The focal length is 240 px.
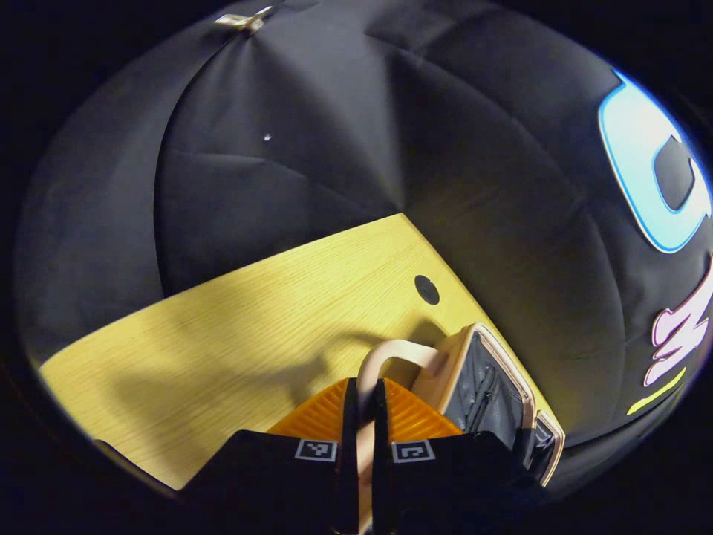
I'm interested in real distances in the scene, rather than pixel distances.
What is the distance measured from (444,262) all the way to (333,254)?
242 millimetres

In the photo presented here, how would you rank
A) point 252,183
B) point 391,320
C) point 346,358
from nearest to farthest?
1. point 346,358
2. point 391,320
3. point 252,183

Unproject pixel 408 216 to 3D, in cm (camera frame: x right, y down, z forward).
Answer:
(10.0, -11.2, 44.2)

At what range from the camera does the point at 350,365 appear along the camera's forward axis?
0.707 feet

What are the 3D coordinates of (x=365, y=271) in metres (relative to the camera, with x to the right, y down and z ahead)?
(0.012, 0.006, 0.316)

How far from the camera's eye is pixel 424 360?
0.616 feet

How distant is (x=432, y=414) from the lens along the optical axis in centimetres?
8.9

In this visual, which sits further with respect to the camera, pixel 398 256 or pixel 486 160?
pixel 398 256

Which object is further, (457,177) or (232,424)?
(457,177)

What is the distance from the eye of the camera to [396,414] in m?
0.09

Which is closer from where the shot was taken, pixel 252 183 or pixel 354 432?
pixel 354 432

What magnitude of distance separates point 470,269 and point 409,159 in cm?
24.7

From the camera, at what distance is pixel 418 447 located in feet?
0.20

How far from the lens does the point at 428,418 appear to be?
0.09 meters

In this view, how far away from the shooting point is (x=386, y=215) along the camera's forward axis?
0.45 metres

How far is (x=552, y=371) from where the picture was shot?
33.5 cm

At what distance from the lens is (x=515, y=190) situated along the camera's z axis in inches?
10.50

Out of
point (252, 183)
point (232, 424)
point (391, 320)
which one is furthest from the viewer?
point (252, 183)

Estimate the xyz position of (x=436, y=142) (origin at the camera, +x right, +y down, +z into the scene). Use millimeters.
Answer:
(118, -217, 300)

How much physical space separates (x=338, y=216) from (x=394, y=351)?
0.35m

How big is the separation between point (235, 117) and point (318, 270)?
0.31 m

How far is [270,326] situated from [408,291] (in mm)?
209

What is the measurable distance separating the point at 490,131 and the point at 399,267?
10.72 inches
